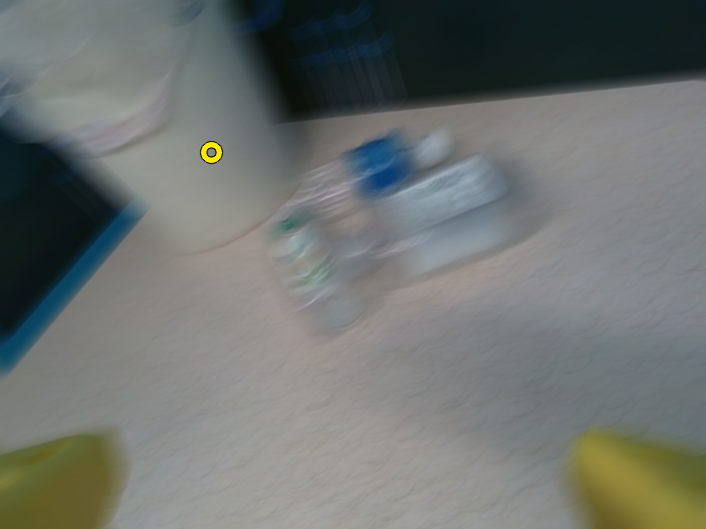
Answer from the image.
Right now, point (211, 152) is 45 cm from the gripper tips.
